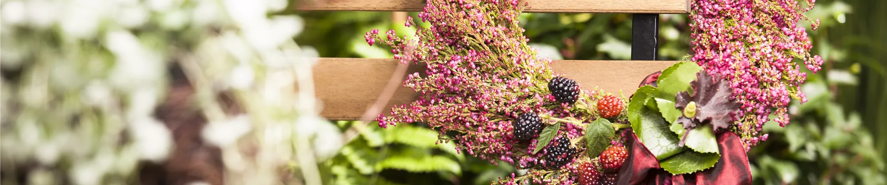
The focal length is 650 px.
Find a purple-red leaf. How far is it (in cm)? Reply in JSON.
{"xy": [709, 102], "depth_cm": 42.9}
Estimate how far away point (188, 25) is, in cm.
43.6
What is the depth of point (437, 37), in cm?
48.9
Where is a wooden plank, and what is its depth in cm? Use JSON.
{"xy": [373, 77], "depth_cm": 54.3}
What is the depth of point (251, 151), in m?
0.47
